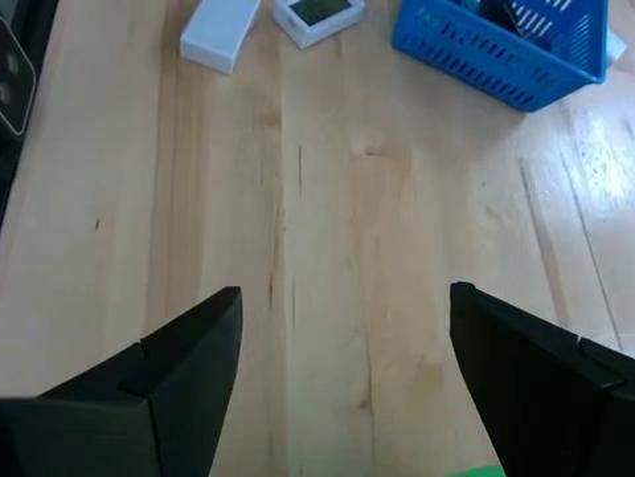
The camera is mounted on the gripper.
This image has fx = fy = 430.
What's the distance from my viewpoint to pixel (356, 194)?
(A) 27.2 cm (B) 15.2 cm
A
What's the distance from my viewpoint to pixel (65, 68)?
(A) 24.9 cm (B) 49.5 cm
A
What's the distance from my viewpoint to pixel (502, 386)?
(A) 16.2 cm (B) 8.3 cm (C) 4.2 cm (D) 2.2 cm
B
What's the distance from my viewpoint to pixel (65, 211)?
(A) 22.0 cm (B) 12.4 cm
A
What's the distance from my viewpoint to pixel (471, 56)?
(A) 64.3 cm (B) 30.9 cm
B
What's the distance from my viewpoint to pixel (416, 268)?
(A) 26.5 cm (B) 47.3 cm (C) 84.6 cm
A
Compute the depth of pixel (371, 319) in camera coordinates.
(A) 24.5 cm (B) 13.6 cm
A
